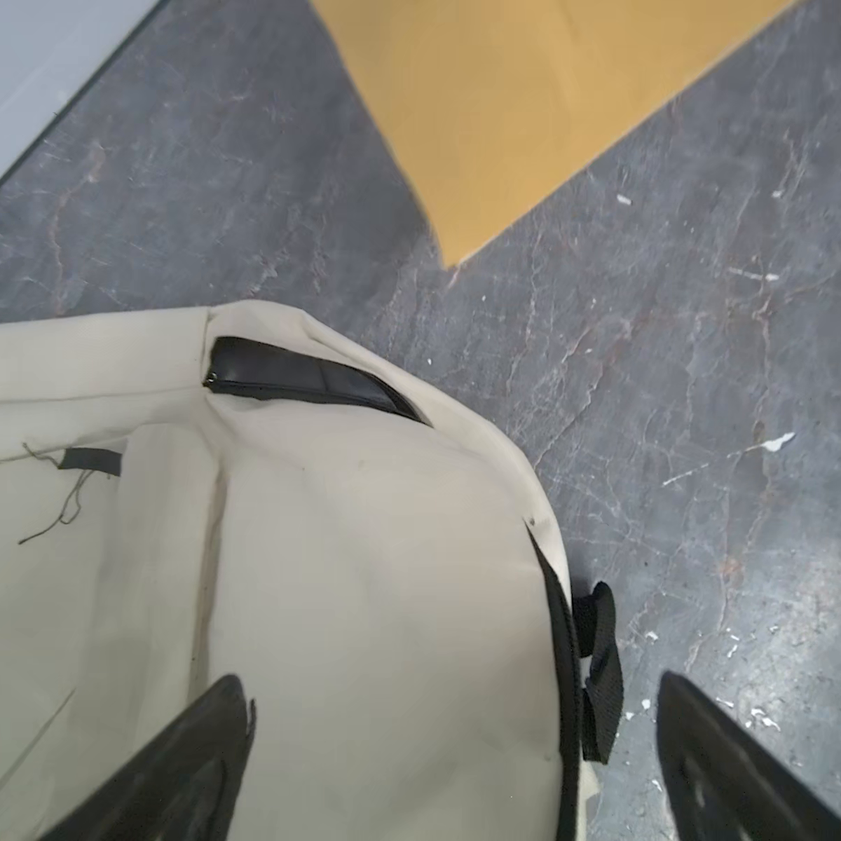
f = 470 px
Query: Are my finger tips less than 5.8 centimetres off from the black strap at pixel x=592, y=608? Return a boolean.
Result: False
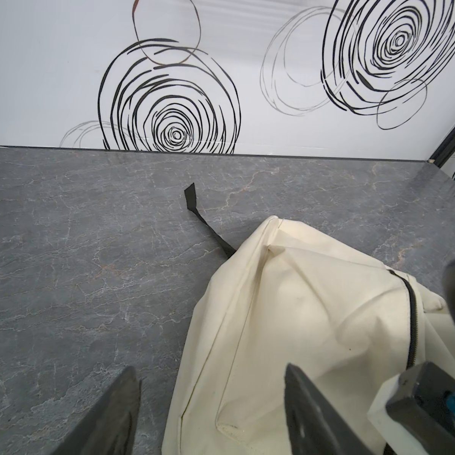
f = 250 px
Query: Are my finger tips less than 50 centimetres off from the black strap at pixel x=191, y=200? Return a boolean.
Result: True
